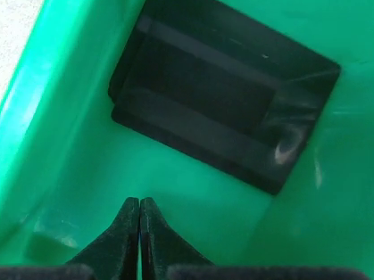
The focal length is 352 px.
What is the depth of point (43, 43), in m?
0.083
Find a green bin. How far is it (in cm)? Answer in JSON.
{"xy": [30, 110], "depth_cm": 8.5}
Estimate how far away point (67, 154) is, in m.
0.159
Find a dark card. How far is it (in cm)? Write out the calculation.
Position in the image: (226, 96)
Edge pixels: (127, 41), (313, 129)
Span in the image = √((313 − 127)² + (129 − 41)²) = 206 px
Physical span ≈ 9.4 cm
Distance from the camera = focal length × physical span ÷ span in the image = 352 × 9.4 ÷ 206 = 16.1 cm
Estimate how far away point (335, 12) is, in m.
0.120
